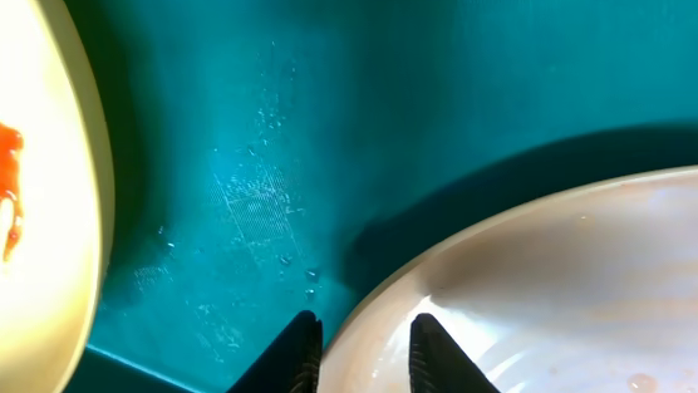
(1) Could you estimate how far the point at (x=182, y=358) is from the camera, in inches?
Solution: It's about 5.0 in away.
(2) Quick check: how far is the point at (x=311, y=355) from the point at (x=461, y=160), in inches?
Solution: I'd say 2.1 in.
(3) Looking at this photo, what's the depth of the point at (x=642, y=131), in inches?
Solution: Maybe 3.2 in.
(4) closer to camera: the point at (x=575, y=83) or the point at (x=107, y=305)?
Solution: Should be the point at (x=575, y=83).
